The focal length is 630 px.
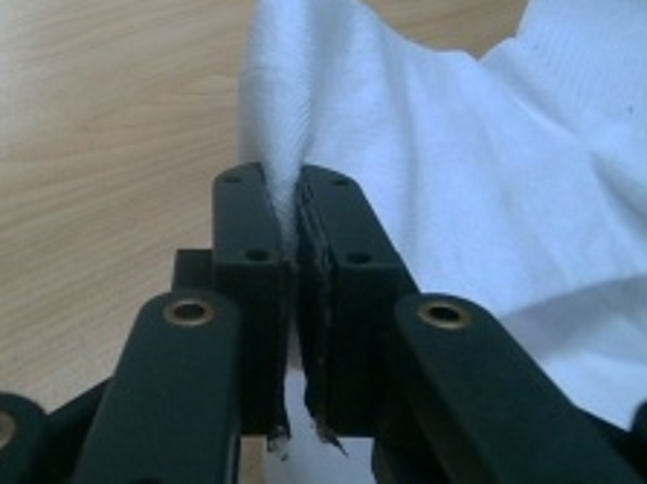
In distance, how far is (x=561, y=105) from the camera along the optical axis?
217 mm

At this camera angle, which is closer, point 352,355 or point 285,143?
point 352,355

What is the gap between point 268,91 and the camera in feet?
0.413

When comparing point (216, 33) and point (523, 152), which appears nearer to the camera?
point (523, 152)

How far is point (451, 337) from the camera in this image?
75 mm

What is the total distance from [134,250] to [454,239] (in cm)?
9.5

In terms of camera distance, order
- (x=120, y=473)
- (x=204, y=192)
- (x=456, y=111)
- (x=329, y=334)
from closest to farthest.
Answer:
(x=120, y=473) → (x=329, y=334) → (x=456, y=111) → (x=204, y=192)

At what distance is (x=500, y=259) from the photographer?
0.169 metres

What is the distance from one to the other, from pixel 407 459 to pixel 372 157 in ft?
0.284

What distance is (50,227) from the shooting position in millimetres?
188

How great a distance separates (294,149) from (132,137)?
11.6 centimetres

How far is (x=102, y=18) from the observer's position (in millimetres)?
256

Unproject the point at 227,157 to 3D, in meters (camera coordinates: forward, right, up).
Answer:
(0.227, -0.035, 0.031)

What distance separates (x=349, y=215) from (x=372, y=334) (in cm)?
2.0

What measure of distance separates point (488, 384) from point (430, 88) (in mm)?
134

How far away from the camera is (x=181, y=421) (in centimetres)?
5.9

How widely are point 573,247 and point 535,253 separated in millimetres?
16

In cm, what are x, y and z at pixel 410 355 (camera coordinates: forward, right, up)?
(7.3, 0.9, -1.3)

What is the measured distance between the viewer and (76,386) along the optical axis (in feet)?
0.528

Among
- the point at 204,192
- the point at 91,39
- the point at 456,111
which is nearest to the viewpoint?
the point at 456,111

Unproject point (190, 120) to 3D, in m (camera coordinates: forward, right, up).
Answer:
(0.233, -0.051, 0.046)

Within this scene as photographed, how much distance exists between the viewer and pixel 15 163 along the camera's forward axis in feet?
0.653

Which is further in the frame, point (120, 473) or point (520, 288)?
point (520, 288)
